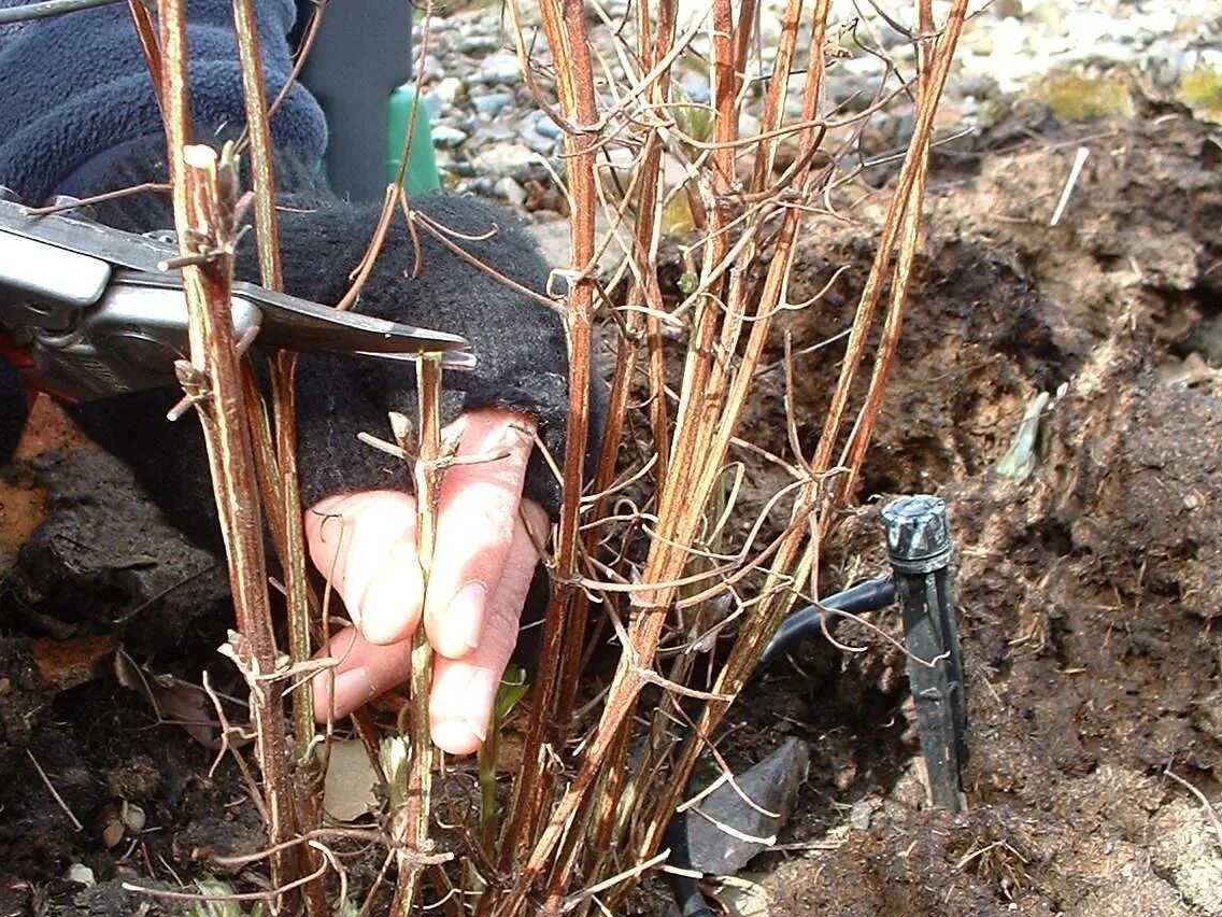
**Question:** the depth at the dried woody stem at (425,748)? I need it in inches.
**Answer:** About 16.0 in.

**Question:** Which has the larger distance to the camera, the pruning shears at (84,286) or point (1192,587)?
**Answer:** Point (1192,587).

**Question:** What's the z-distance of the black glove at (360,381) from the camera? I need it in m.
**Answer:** About 0.468 m.

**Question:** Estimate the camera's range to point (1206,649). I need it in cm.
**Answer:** About 55.0 cm.

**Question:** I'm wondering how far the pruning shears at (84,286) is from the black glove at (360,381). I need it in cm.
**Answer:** About 8.5 cm.

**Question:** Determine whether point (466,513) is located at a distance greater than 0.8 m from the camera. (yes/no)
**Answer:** No.

